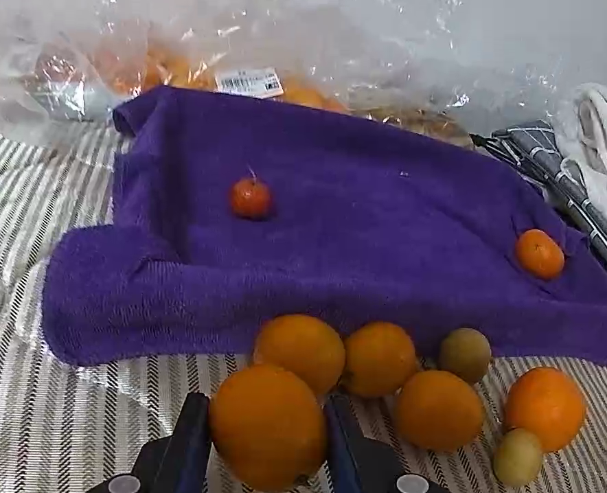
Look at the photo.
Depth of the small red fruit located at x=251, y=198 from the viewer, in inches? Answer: 9.1 inches
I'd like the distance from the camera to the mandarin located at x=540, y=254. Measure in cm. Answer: 27.6 centimeters
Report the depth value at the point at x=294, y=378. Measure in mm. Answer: 112 millimeters
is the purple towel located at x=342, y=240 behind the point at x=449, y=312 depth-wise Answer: Yep
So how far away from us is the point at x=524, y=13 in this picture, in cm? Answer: 45.4 centimeters
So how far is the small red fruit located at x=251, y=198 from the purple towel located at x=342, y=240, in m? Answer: 0.059 meters
